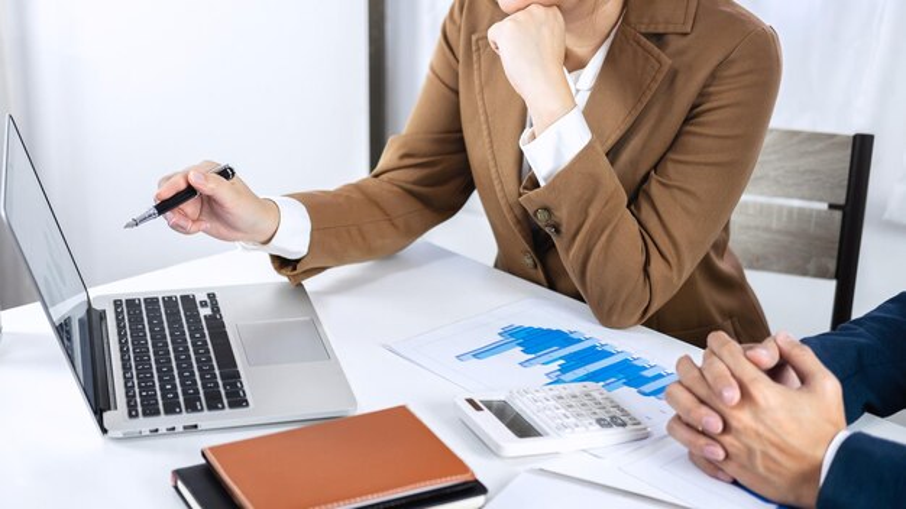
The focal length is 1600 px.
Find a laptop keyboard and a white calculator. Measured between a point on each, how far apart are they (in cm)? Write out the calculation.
Laptop keyboard: at (177, 356), depth ≈ 150.3 cm
White calculator: at (550, 420), depth ≈ 139.8 cm
Offset in the image plane ≈ 34.8 cm
Depth offset = 150.3 - 139.8 = 10.5 cm
Total distance = sqrt(offset in the image plane^2 + depth offset^2) = sqrt(34.8^2 + 10.5^2) = 36.3 cm
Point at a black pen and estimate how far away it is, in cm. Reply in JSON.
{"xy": [177, 198], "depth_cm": 160.4}
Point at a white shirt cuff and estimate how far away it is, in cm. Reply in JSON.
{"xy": [556, 145], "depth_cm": 162.7}
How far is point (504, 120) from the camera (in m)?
1.831
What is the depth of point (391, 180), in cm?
188.6
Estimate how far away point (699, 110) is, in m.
1.708
